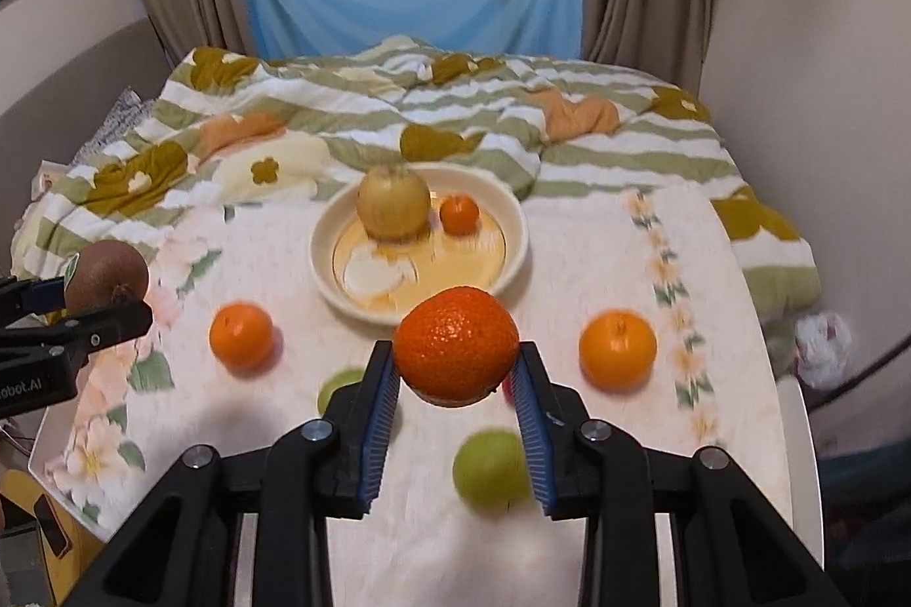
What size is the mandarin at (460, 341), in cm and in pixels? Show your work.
True span ≈ 3.5 cm
Endpoints: (413, 390), (500, 302)
Span in the image = √((500 − 413)² + (390 − 302)²) = 124 px
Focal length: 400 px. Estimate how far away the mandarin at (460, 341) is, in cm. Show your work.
Depth = focal length × true span ÷ span in the image = 400 × 3.5 ÷ 124 = 11.3 cm
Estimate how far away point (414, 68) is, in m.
1.107
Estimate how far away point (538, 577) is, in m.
0.188
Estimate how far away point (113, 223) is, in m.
0.734
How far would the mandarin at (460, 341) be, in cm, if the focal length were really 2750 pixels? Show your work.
Depth = focal length × true span ÷ span in the image = 2750 × 3.5 ÷ 124 = 77.6 cm
